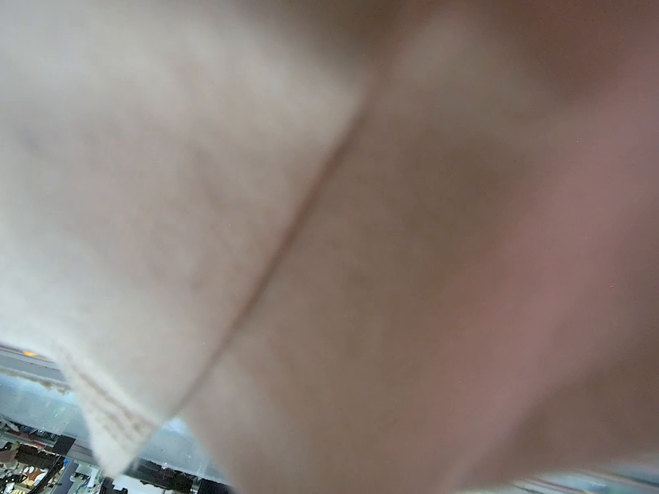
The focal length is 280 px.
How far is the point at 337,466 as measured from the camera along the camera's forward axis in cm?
6.5

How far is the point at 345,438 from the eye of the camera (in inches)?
2.35

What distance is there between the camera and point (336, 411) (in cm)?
5.9

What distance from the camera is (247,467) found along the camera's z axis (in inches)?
2.31

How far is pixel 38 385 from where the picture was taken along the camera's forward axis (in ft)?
0.496

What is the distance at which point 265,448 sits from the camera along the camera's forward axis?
61 millimetres

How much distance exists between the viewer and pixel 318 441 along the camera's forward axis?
0.066 m
